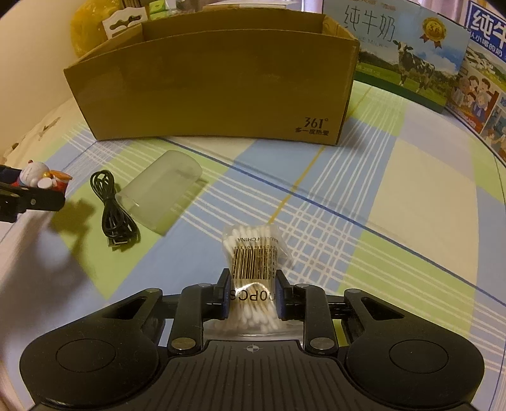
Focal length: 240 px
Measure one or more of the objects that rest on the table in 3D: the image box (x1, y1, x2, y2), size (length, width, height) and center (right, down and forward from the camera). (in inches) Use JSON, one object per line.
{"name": "black coiled cable", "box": [90, 170, 139, 246], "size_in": [4.9, 1.2, 0.7], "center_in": [-5.6, -0.3, 8.0]}

